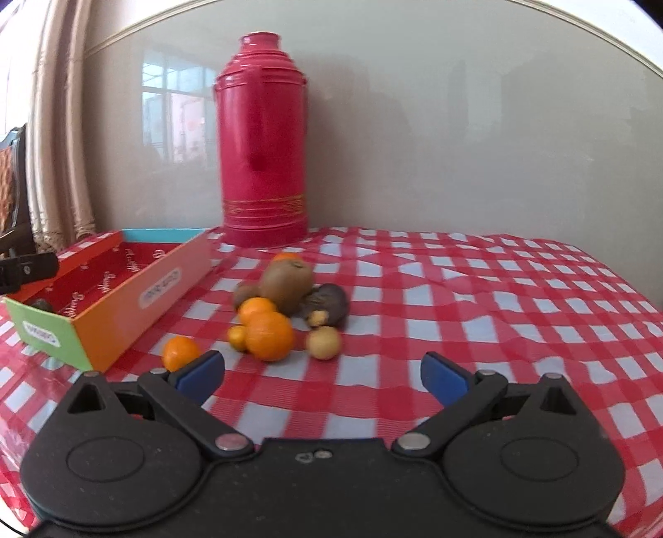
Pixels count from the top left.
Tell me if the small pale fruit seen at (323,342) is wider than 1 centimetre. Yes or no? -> yes
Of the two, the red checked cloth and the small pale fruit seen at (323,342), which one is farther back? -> the red checked cloth
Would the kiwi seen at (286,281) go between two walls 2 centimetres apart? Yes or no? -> no
